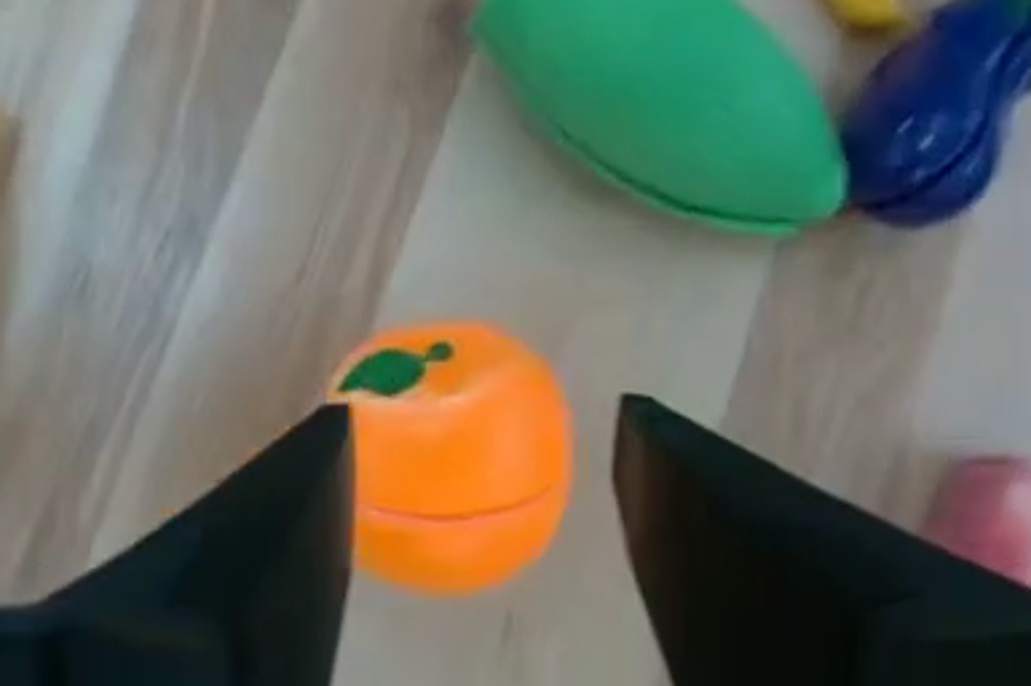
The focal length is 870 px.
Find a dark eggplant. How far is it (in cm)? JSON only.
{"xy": [949, 57], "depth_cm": 19.4}
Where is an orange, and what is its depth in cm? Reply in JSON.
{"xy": [453, 454], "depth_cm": 16.0}
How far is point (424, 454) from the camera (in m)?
0.160
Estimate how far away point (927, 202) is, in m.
0.190
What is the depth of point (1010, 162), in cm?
22.1
